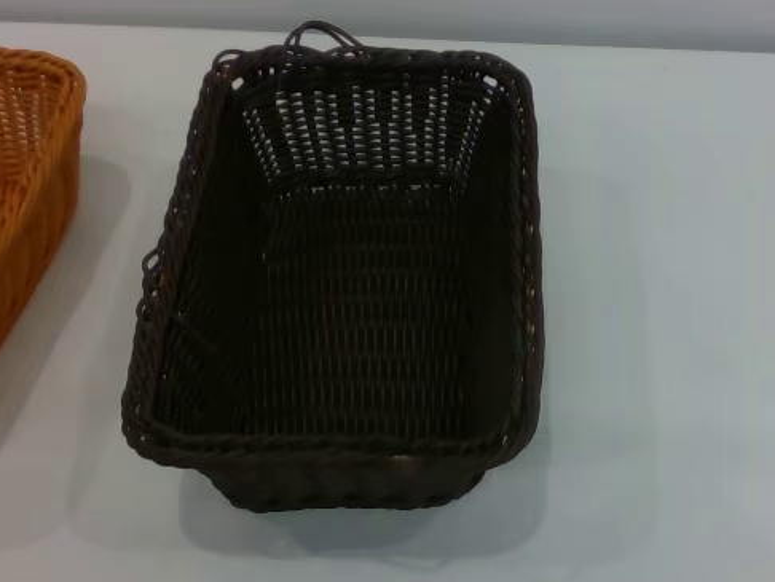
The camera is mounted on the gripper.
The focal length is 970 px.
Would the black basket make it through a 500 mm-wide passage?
yes

